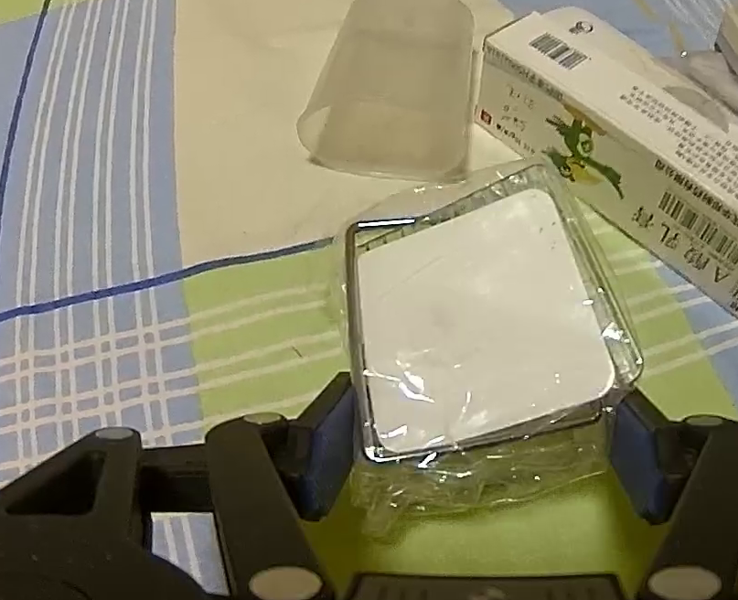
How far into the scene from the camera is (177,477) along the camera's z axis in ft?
0.322

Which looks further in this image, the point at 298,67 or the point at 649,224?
the point at 298,67

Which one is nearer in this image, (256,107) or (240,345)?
(240,345)

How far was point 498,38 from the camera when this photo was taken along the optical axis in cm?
20.8

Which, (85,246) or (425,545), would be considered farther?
(85,246)

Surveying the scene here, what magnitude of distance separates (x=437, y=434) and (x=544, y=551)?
2.11 inches

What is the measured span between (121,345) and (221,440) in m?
0.111

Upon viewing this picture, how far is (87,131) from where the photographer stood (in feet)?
0.802

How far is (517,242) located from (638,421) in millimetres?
55

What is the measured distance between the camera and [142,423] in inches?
7.31

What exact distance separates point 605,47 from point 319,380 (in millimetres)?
165

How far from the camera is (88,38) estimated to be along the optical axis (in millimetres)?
275

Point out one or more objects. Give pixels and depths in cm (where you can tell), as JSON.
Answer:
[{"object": "long white carton", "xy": [647, 171], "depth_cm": 18.7}, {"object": "wrapped white square box", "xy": [479, 327], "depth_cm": 14.7}, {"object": "clear plastic cover", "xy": [388, 90]}, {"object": "checked tablecloth", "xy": [44, 188], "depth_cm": 23.1}]

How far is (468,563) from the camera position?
0.531 feet

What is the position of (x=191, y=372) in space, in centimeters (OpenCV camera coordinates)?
(-5.2, 2.2, 19.4)

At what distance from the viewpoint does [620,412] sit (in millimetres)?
125

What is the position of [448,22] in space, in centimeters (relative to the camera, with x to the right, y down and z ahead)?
(2.8, -10.3, 23.7)

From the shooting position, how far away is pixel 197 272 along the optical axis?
21.1 cm
